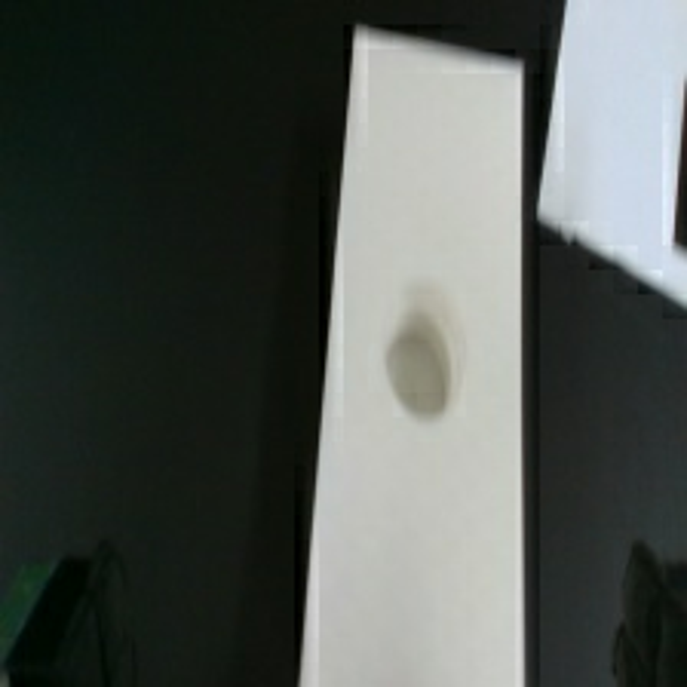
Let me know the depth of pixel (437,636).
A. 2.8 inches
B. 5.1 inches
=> B
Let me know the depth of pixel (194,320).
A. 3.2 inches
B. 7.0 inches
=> B
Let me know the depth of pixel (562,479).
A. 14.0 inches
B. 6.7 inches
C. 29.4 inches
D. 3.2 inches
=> B
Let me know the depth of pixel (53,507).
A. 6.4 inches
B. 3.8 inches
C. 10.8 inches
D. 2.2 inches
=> A
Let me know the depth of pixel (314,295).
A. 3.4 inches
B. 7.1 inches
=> B
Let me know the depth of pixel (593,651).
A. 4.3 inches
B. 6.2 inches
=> B
